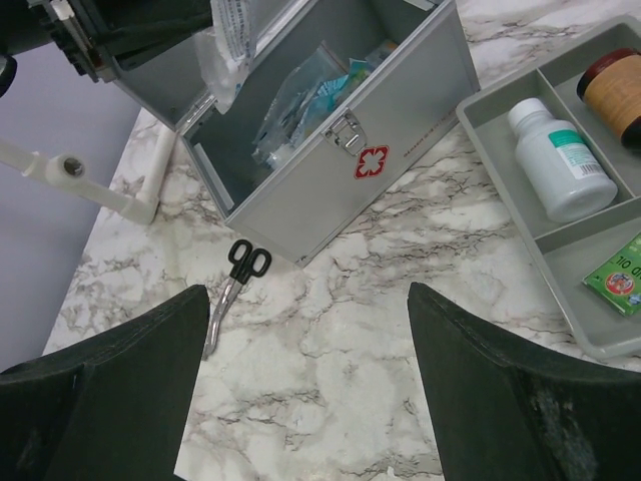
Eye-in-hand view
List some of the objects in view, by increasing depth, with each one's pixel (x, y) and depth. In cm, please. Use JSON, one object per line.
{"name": "green packet", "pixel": [618, 281], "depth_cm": 25.5}
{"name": "white pill bottle", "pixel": [571, 184], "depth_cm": 26.8}
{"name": "brown jar", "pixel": [611, 86], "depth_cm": 28.2}
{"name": "gray plastic tray", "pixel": [564, 255], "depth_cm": 29.6}
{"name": "metal first aid box", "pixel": [293, 210], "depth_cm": 35.7}
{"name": "clear plastic bag", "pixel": [302, 84], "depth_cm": 43.6}
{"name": "clear plastic bag", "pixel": [386, 49], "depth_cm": 45.2}
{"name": "black handled scissors", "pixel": [247, 262], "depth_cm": 46.4}

